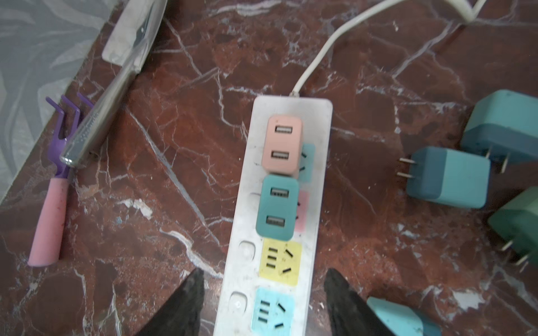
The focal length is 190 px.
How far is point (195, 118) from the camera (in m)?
0.24
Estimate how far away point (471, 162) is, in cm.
15.4
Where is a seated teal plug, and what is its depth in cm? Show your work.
Location: (278, 206)
Edge pixels: (259, 204), (296, 210)
Size in pixels = sqrt((296 - 259)**2 + (210 - 204)**2) = 37 px
Actual size ~ 2.6 cm
Depth = focal length * actual size / size in pixels = 190 * 2.6 / 37 = 13.4 cm
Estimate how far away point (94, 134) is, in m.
0.24
